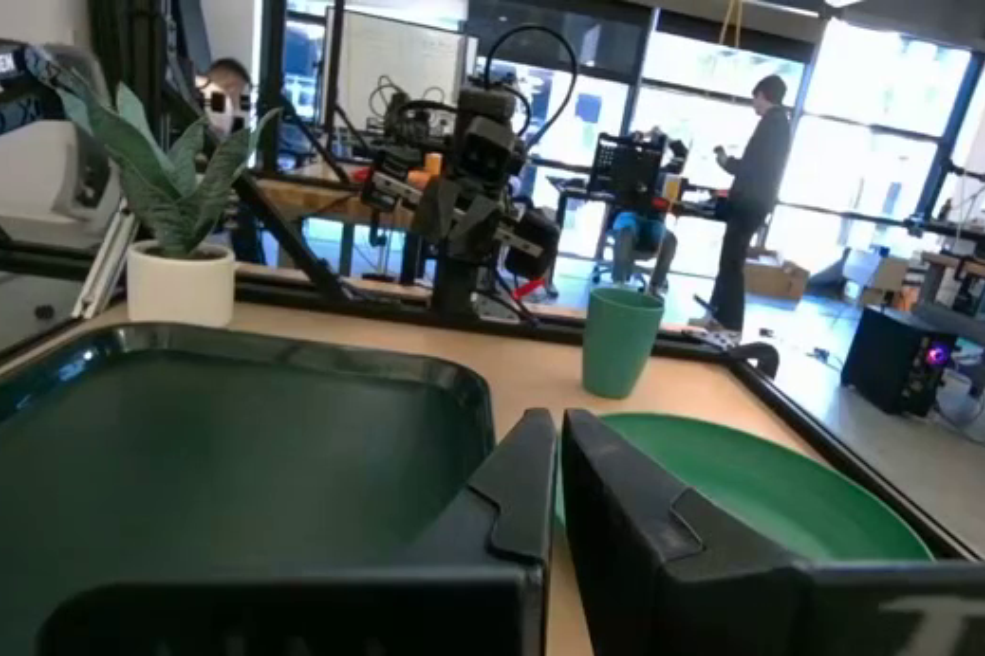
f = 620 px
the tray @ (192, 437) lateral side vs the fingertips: Left.
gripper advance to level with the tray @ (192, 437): 0.30 m.
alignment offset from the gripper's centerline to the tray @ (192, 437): Left 0.24 m; down 0.17 m.
